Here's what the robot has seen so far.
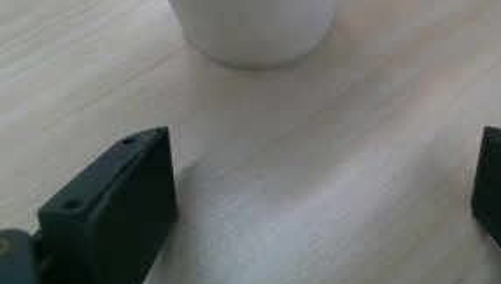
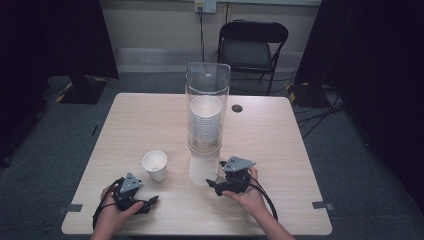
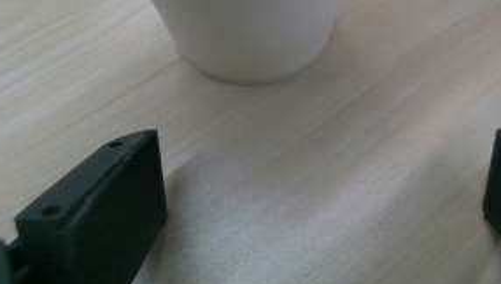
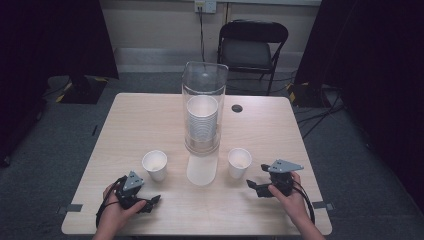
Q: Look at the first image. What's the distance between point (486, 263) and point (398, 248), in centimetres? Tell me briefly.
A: Around 2.4 cm.
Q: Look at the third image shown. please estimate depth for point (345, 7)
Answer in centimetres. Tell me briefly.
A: 13.4 cm or so.
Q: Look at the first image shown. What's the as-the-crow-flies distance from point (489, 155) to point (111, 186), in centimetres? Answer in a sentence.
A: My estimate is 8.0 cm.
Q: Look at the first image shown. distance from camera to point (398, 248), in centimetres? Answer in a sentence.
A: It's 10.3 cm away.
